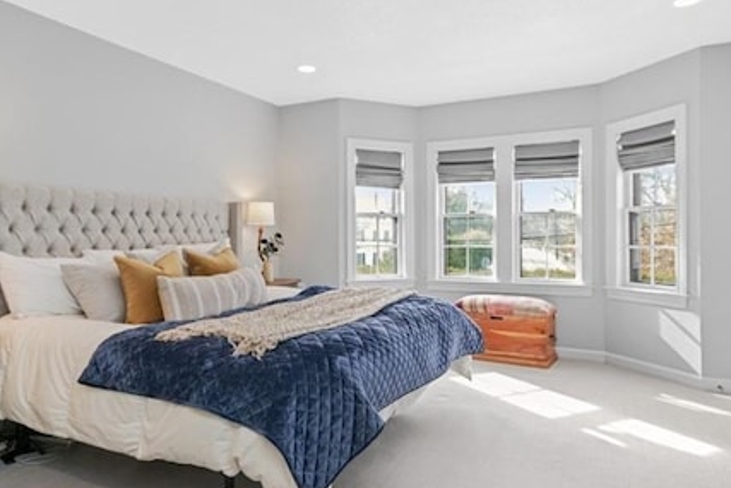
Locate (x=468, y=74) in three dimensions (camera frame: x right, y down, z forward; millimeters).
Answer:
(913, -1512, 4668)

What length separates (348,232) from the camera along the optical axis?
18.1ft

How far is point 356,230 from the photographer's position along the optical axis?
5.65 m

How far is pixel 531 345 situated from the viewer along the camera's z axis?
16.1ft

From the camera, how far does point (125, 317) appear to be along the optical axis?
301 cm

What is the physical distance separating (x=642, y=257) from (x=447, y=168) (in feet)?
6.85

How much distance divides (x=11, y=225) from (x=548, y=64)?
4135 mm

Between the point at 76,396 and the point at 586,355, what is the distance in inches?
173

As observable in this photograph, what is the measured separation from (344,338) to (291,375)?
43 centimetres

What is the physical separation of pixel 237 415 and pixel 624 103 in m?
4.43

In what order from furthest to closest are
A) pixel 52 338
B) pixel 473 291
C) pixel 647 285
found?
pixel 473 291, pixel 647 285, pixel 52 338

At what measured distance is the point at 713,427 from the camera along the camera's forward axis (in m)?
3.37

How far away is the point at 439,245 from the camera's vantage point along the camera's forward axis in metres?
5.84

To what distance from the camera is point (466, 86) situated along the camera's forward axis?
16.6 ft

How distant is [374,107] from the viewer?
5617 mm

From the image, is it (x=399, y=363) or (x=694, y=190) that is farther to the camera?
(x=694, y=190)

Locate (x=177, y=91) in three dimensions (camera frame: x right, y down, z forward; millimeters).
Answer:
(-1609, -1303, 4435)

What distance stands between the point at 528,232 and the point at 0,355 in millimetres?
4582

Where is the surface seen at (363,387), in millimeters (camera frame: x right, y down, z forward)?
(-9, 605, 2256)

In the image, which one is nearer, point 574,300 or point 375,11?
point 375,11

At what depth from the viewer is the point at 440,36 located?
3.76 m

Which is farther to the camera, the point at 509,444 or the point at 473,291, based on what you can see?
the point at 473,291

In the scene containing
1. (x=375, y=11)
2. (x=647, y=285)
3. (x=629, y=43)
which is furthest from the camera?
(x=647, y=285)
